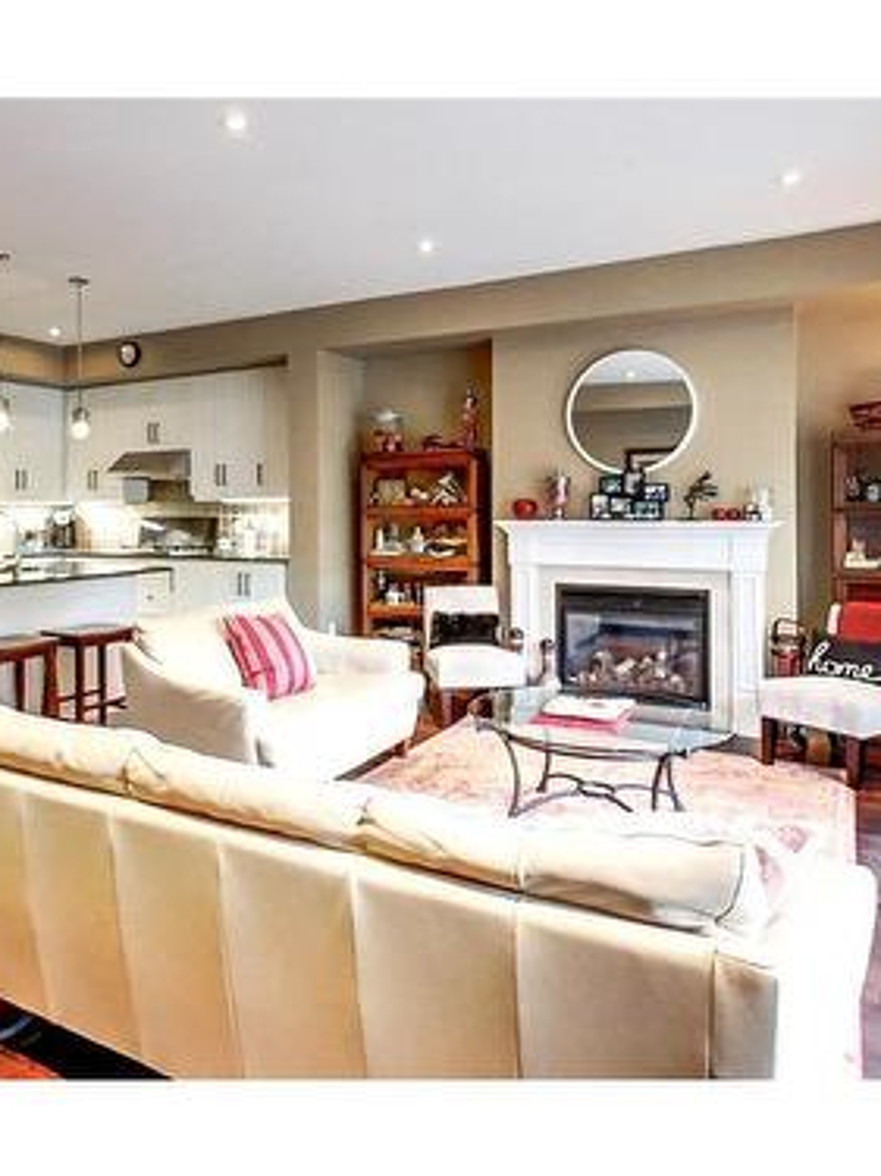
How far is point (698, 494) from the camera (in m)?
5.297
